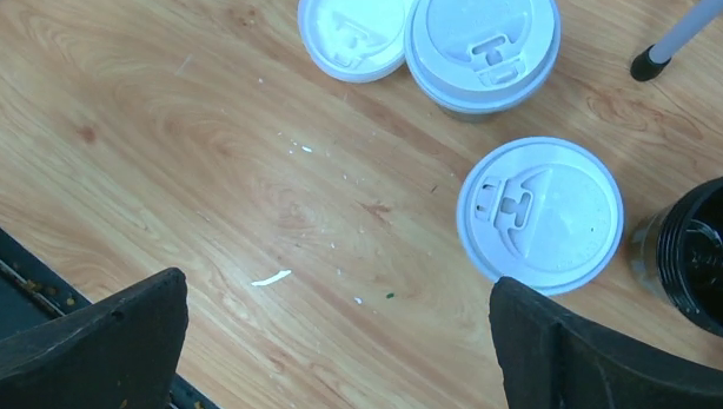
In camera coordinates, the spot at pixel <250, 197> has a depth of 41.1 cm.
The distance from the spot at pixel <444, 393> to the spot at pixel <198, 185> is 25.6 cm.
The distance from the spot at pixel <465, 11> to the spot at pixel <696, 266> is 22.1 cm.
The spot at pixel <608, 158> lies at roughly 37.0 cm from the camera.
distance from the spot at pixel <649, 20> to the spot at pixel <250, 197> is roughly 33.0 cm
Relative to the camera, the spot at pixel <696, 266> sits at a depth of 32.6 cm.
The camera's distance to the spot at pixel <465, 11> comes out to 29.2 cm.
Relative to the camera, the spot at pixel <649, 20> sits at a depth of 37.3 cm.
